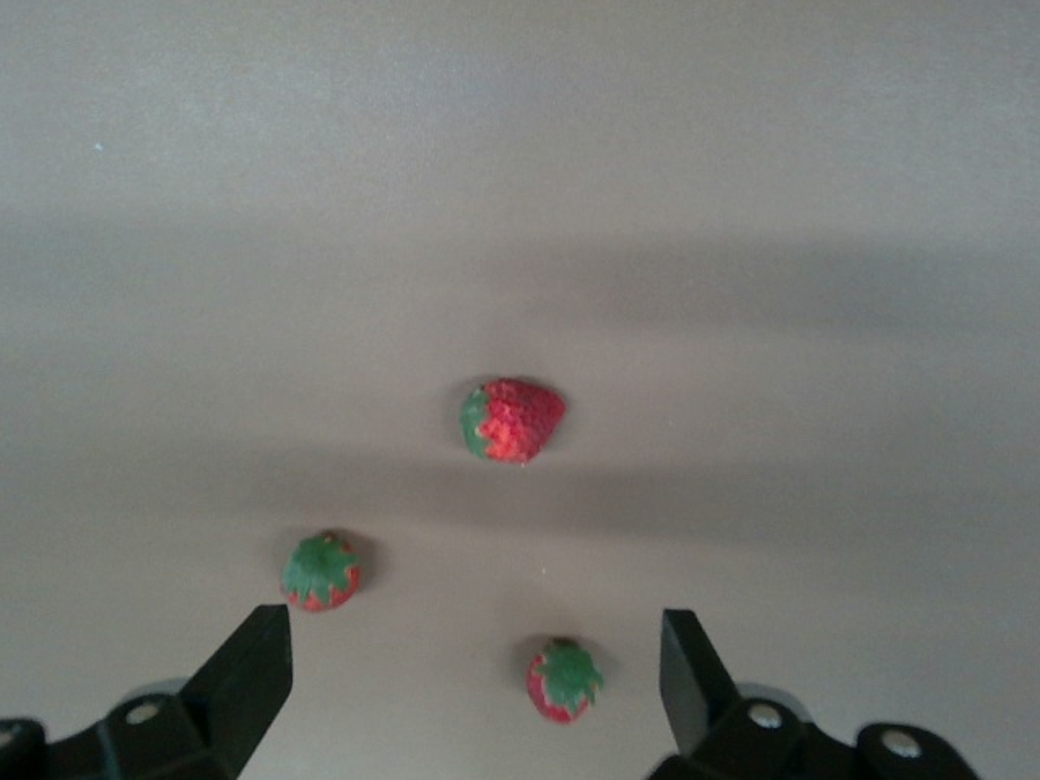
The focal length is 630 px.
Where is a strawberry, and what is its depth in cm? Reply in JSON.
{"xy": [511, 415], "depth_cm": 22.5}
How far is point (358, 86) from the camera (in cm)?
21.6
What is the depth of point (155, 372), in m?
0.252
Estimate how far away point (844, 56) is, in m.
0.207
